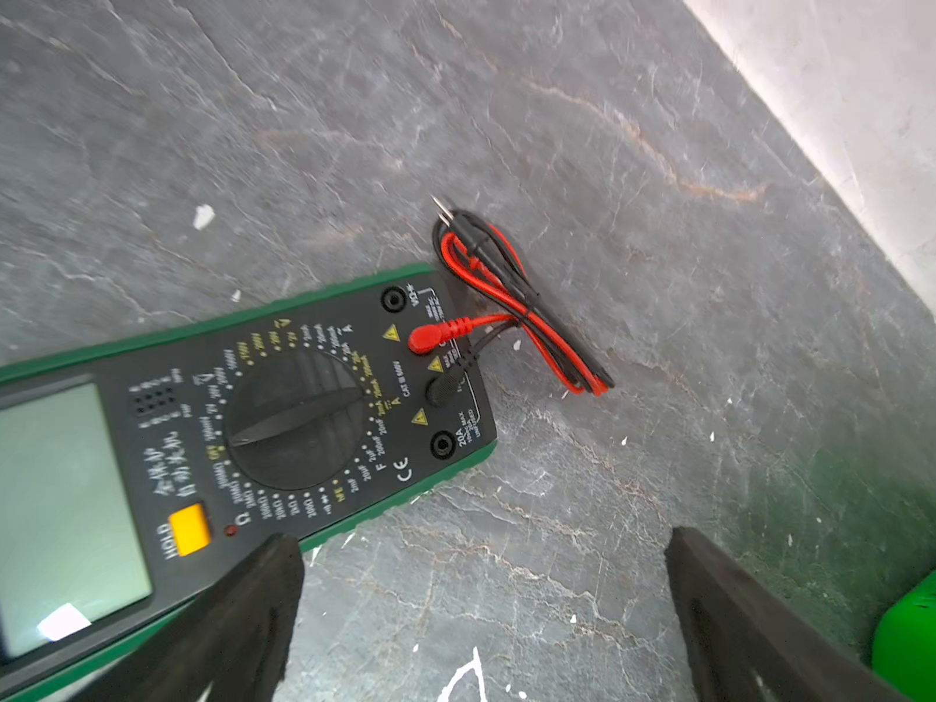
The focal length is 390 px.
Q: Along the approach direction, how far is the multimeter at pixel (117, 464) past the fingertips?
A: about 2.7 centimetres
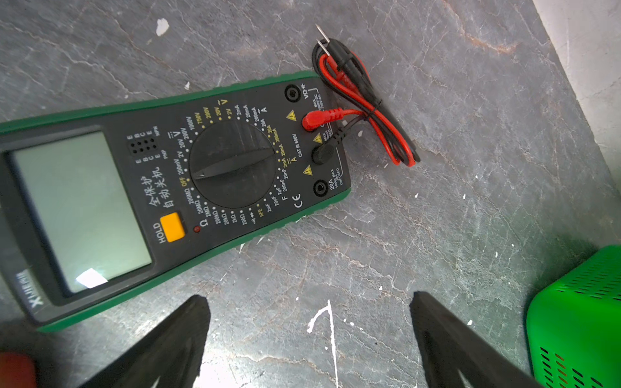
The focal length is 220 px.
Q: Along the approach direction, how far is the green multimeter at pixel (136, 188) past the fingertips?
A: about 2.9 centimetres
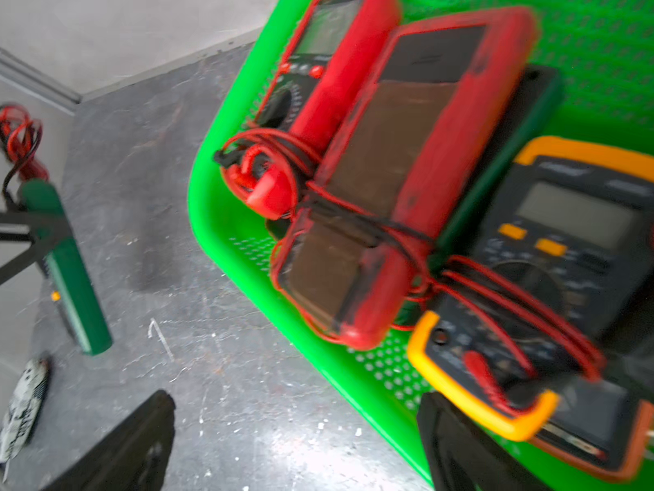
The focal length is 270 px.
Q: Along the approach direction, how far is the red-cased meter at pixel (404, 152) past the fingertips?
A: about 9.4 centimetres
